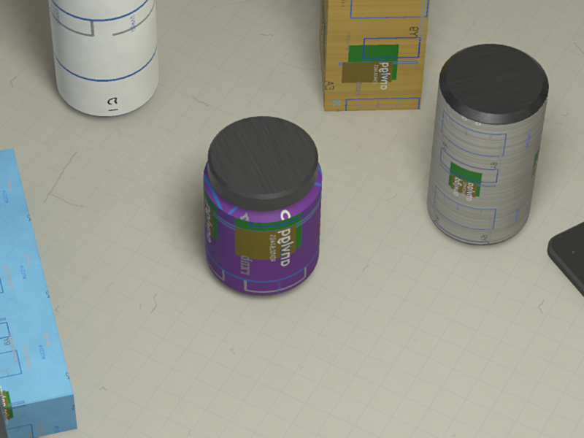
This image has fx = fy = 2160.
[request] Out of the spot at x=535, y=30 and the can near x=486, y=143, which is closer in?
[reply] the can near x=486, y=143
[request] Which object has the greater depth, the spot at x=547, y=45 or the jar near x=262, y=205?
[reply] the spot at x=547, y=45
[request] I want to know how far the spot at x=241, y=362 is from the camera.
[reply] ~130 cm
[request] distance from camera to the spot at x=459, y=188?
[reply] ~132 cm
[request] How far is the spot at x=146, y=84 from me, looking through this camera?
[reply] ~142 cm
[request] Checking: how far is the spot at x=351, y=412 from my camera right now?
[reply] ~128 cm
